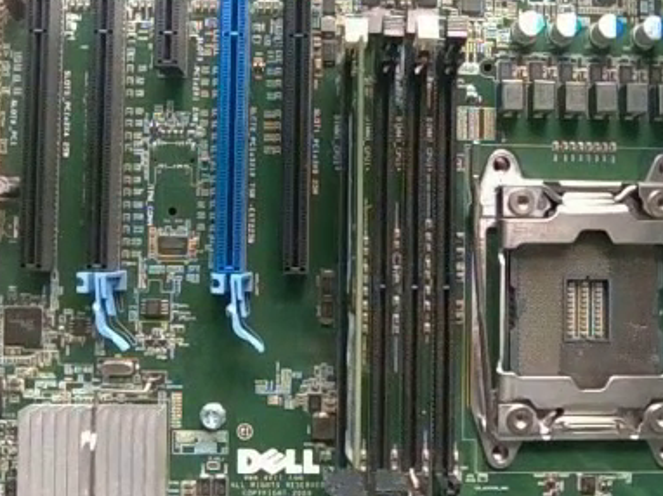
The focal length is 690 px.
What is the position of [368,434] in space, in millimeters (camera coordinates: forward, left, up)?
(222, -12, -60)

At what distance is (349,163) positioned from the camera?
221 millimetres

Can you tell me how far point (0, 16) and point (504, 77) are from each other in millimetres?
168

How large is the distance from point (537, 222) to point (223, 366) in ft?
0.36

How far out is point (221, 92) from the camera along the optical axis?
216 mm

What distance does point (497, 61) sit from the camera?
227 millimetres

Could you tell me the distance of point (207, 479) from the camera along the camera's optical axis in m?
0.22

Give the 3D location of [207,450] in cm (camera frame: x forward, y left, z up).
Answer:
(22.3, 4.0, -6.6)

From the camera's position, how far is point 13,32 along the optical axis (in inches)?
8.77

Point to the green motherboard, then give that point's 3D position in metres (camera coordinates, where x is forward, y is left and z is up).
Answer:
(216, 363), at (0.223, 0.037, -0.037)

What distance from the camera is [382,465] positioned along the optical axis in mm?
220

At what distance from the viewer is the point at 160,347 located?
223 millimetres

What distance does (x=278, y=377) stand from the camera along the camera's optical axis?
224 millimetres

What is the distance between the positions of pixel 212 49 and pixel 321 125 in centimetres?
4.4

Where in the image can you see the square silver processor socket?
[587,313]

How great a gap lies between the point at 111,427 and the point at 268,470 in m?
0.05
